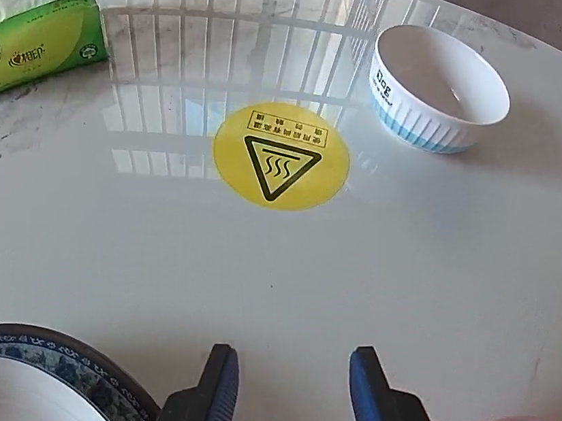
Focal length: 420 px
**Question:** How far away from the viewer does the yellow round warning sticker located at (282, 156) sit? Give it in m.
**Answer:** About 0.296 metres from the camera.

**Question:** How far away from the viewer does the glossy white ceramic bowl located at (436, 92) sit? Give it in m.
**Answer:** About 0.342 metres from the camera.

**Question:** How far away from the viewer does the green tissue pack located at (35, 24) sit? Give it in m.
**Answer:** About 0.247 metres from the camera.

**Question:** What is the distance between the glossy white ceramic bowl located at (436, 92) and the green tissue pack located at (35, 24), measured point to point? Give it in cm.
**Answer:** Close to 34.5 centimetres.

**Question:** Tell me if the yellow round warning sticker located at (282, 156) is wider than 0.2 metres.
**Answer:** no

